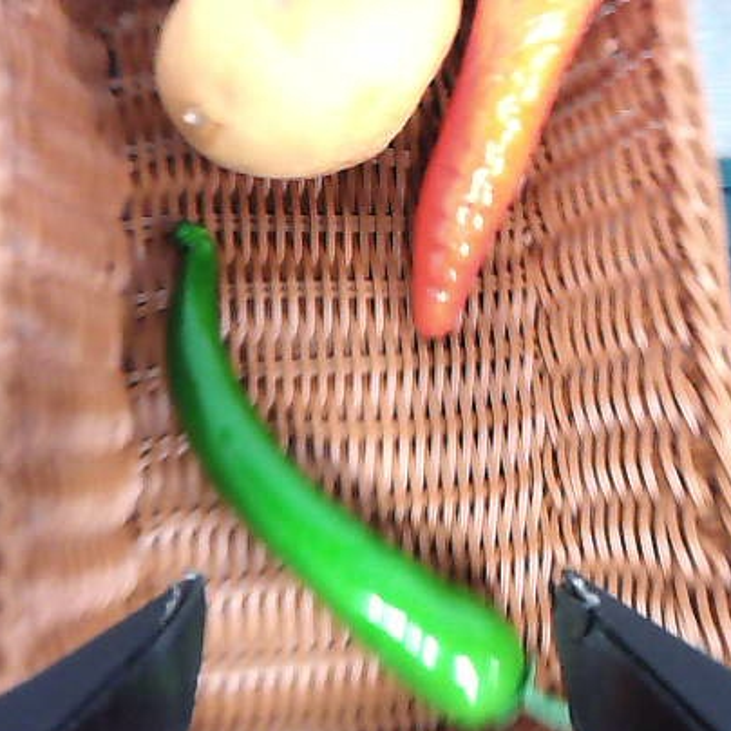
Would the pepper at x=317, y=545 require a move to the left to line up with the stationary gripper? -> No.
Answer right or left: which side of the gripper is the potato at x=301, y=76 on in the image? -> Left.
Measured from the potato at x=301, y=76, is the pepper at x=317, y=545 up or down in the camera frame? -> Down.
